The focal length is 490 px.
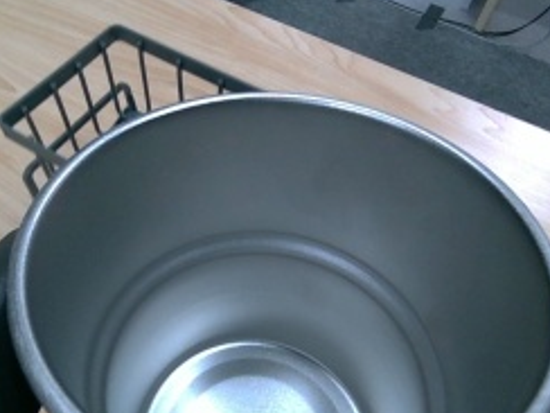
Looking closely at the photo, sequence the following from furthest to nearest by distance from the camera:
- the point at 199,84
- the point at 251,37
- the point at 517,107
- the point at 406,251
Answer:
the point at 517,107 → the point at 251,37 → the point at 199,84 → the point at 406,251

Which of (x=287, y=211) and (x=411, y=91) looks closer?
(x=287, y=211)

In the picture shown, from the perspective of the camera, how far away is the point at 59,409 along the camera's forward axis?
53 millimetres

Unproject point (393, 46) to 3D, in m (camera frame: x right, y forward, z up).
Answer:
(0.347, 1.507, 0.476)

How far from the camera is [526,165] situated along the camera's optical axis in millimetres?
375

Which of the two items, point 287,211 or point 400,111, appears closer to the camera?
point 287,211

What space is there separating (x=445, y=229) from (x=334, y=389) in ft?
0.145

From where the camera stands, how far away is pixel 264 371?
11.2 cm

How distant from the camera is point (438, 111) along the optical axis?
0.400 metres

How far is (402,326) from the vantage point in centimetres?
9.9

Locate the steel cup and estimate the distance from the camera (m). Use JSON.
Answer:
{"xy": [287, 280], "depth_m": 0.110}

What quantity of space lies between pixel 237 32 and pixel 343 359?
0.381 m

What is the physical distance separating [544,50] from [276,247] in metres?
1.701

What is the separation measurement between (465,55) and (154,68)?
1324mm

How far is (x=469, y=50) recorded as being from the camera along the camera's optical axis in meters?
1.520

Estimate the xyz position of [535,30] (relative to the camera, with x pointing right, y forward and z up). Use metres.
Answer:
(0.789, 1.590, 0.538)

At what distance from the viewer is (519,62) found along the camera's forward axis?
4.931ft

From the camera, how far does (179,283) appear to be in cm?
10.2
